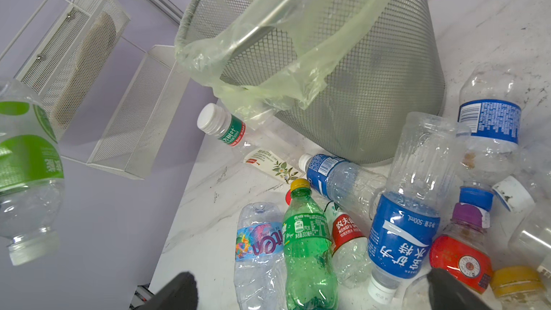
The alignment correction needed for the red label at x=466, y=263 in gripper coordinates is 15.1 centimeters to the right and 11.1 centimeters down.
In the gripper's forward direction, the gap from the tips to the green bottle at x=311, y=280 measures 12.0 centimeters.
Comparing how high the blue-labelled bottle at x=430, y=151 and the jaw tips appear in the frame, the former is higher.
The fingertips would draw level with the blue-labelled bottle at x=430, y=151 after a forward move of 16.0 centimeters.
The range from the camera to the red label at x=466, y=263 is 23.0 centimeters.
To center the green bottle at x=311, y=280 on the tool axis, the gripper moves 0.6 centimeters to the right and 16.7 centimeters down.
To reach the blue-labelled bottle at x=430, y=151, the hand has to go right.
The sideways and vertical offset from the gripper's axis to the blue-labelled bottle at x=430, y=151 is 12.9 centimeters to the right and 3.5 centimeters down.
